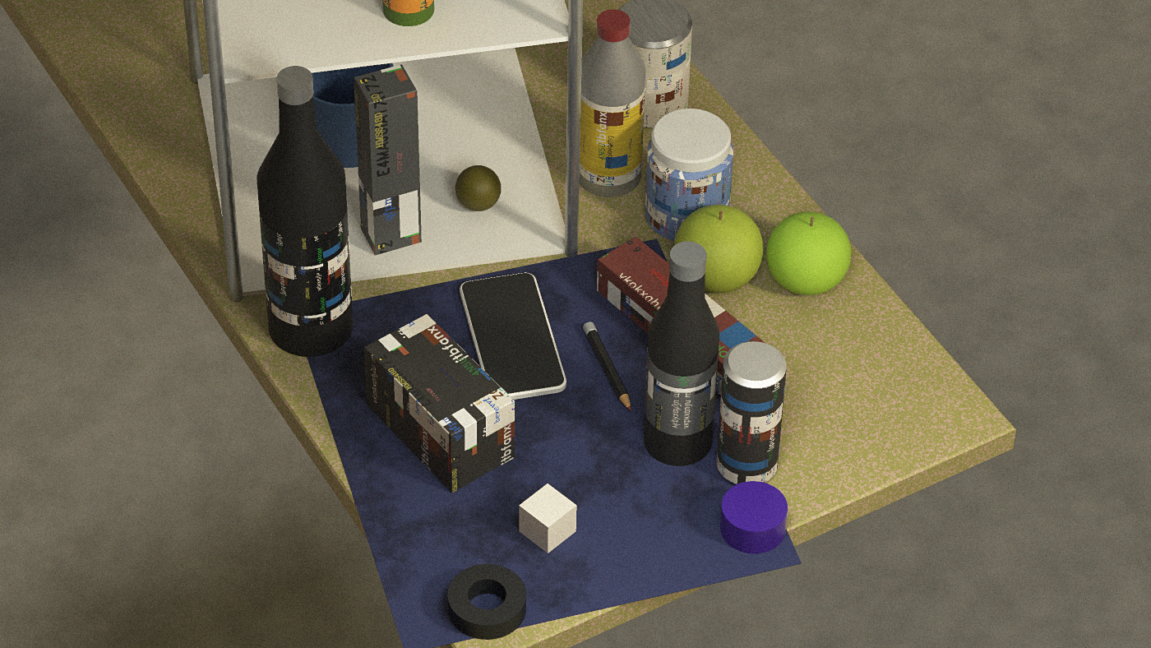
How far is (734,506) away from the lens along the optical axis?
2.77m

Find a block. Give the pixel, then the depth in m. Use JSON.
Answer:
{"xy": [547, 518], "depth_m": 2.755}

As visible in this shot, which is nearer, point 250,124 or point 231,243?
point 231,243

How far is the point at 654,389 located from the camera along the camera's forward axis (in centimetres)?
278.7

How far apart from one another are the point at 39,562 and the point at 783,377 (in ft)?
4.25

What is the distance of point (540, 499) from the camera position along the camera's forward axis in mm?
2770

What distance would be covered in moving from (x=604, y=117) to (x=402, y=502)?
16.82 inches

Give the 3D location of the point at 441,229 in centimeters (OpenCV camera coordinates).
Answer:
(-12.3, -8.8, 303.1)

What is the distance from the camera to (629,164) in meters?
3.05

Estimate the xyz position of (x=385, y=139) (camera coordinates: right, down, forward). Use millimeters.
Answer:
(-168, -164, 2907)

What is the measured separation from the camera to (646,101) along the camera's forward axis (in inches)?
122.26

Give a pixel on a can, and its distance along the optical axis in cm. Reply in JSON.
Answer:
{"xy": [662, 53], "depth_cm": 306.2}

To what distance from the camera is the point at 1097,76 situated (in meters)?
4.34

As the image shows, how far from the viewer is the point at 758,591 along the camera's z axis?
3730 millimetres

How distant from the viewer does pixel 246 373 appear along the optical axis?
394.9cm

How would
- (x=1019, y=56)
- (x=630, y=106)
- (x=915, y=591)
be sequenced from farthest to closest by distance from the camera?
(x=1019, y=56), (x=915, y=591), (x=630, y=106)

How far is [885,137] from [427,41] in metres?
1.52

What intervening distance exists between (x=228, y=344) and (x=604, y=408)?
1.18m

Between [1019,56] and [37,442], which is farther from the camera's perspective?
[1019,56]
